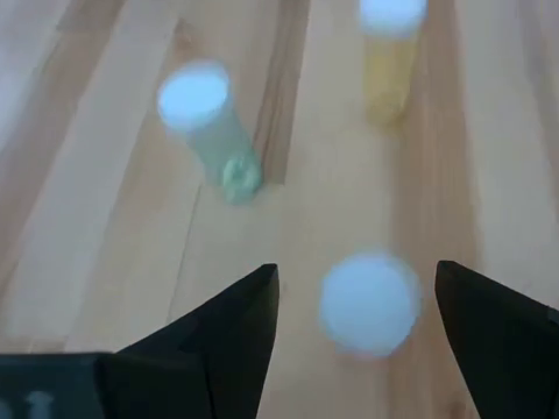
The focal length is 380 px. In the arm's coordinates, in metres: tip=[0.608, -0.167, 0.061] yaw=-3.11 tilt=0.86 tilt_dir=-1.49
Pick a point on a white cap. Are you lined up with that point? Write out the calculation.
White cap: at (382, 21)
Where the gripper would land if lowered straight down: (355, 278)
Offset right in the picture ≈ 0.015 m
Offset up in the picture ≈ 0.100 m
Picture right, in the arm's axes = (cos(yaw), sin(yaw)) = (cos(-3.11), sin(-3.11)) = (-1.000, -0.032)
Picture up, in the arm's axes = (-sin(yaw), cos(yaw)) = (0.032, -1.000)
Move = offset right × picture right + offset up × picture up = 0.015 × (-1.000, -0.032) + 0.100 × (0.032, -1.000) = (-0.012, -0.100) m
Target = tip + move = (0.608, -0.167) + (-0.012, -0.100) = (0.596, -0.267) m
Distance to move = √((-0.012)² + (-0.100)²) = 0.101 m
Lined up (within 0.02 m)? 0.101 ≥ 0.02, so no
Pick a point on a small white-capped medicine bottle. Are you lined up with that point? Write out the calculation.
Small white-capped medicine bottle: at (198, 115)
Where the gripper would land if lowered straight down: (355, 278)
Offset right in the picture ≈ -0.052 m
Offset up in the picture ≈ 0.059 m
Picture right, in the arm's axes = (cos(yaw), sin(yaw)) = (cos(-3.11), sin(-3.11)) = (-1.000, -0.032)
Picture up, in the arm's axes = (-sin(yaw), cos(yaw)) = (0.032, -1.000)
Move = offset right × picture right + offset up × picture up = -0.052 × (-1.000, -0.032) + 0.059 × (0.032, -1.000) = (0.054, -0.057) m
Target = tip + move = (0.608, -0.167) + (0.054, -0.057) = (0.662, -0.224) m
Distance to move = √(0.054² + (-0.057)²) = 0.079 m
Lined up (within 0.02 m)? 0.079 ≥ 0.02, so no
